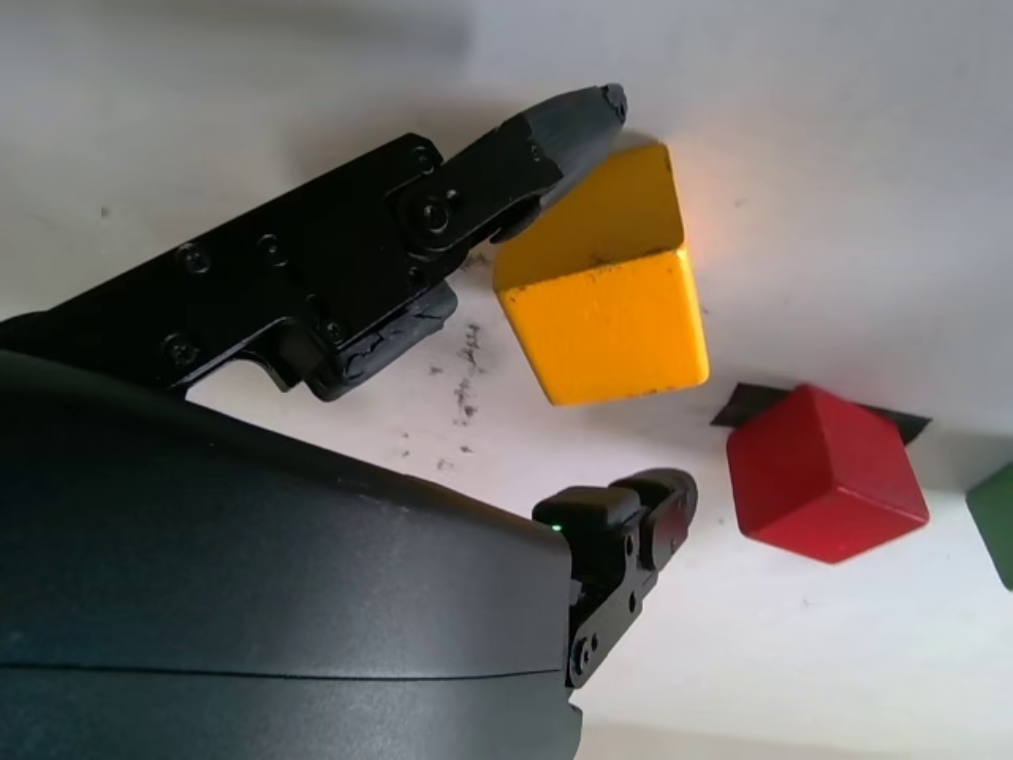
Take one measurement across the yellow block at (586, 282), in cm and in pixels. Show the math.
True size ≈ 4.5 cm
Edges: (500, 300), (688, 262)
Size in the image = √((688 - 500)² + (300 - 262)²) = 192 px
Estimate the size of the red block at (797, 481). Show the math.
True size ≈ 6.9 cm
Edges: (736, 505), (902, 442)
Size in the image = √((902 - 736)² + (505 - 442)²) = 178 px
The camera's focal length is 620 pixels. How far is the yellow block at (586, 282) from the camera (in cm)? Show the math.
Depth = focal length · true size / size in the image = 620 · 4.5 / 192 = 14.5 cm
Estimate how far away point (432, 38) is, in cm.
15.5
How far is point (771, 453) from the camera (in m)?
0.247
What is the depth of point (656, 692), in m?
0.560
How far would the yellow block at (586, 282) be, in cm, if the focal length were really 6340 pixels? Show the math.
Depth = focal length · true size / size in the image = 6340 · 4.5 / 192 = 148.6 cm
